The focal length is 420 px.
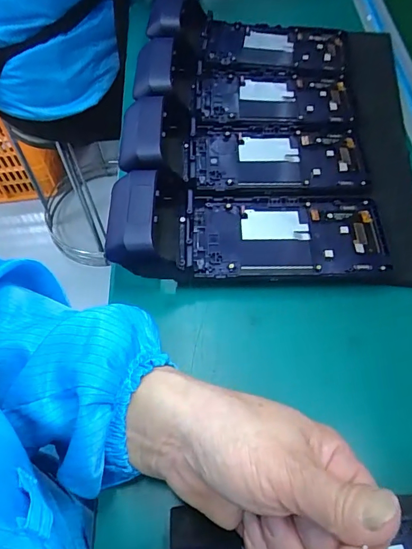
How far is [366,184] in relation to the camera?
38.1cm

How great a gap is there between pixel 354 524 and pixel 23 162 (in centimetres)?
126.3

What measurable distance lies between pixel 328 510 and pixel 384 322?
0.592ft

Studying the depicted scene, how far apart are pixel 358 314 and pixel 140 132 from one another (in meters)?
0.24

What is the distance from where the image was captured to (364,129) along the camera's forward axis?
41.9 centimetres

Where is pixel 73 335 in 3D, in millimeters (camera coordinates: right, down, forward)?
(-78, 36, 249)

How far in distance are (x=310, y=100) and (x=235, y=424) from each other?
1.156 feet

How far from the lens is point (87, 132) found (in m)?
0.79

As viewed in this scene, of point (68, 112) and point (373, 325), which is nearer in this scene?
point (373, 325)

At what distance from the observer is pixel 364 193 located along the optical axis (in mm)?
377

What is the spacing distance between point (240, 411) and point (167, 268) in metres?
0.14

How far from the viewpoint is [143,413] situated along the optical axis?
0.765 feet

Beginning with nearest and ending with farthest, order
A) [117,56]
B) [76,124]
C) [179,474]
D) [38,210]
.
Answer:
[179,474] → [117,56] → [76,124] → [38,210]

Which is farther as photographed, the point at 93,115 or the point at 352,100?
the point at 93,115

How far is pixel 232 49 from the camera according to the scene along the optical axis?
477 millimetres

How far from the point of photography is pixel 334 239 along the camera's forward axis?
0.35 meters

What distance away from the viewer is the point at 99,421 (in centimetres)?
22.1

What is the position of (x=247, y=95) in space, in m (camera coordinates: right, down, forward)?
(0.043, -0.188, 0.443)

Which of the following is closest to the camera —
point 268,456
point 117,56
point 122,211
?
point 268,456

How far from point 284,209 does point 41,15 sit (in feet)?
1.53

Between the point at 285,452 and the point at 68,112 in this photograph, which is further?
the point at 68,112

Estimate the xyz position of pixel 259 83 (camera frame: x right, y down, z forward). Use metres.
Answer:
(0.057, -0.204, 0.450)

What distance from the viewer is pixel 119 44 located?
2.203ft
